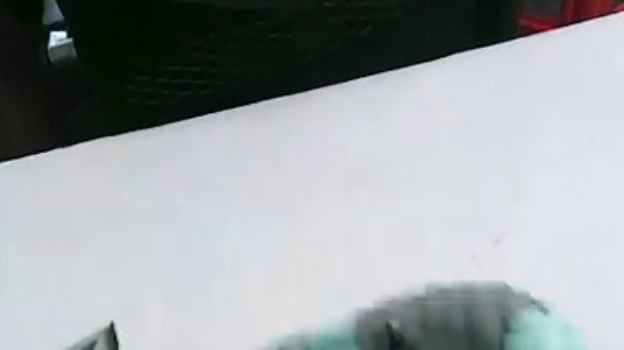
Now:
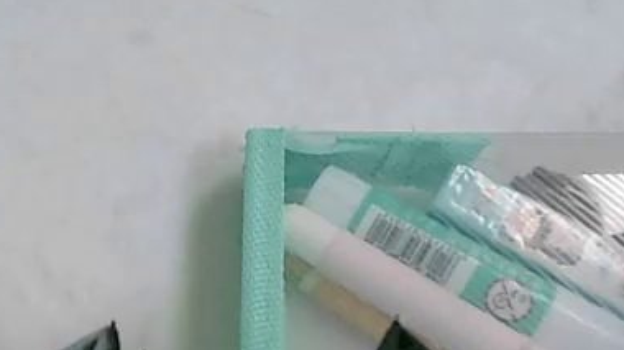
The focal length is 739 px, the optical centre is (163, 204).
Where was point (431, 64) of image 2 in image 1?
out of view
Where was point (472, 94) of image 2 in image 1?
out of view
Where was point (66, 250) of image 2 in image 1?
out of view
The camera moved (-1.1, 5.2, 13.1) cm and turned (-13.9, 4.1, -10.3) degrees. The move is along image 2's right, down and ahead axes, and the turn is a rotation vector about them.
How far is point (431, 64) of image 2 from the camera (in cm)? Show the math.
Match in image 1: out of view, so can't triangulate
Depth by eye ≈ 23.3 cm
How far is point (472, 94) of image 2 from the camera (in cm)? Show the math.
Match in image 1: out of view, so can't triangulate
Depth by eye ≈ 22.7 cm
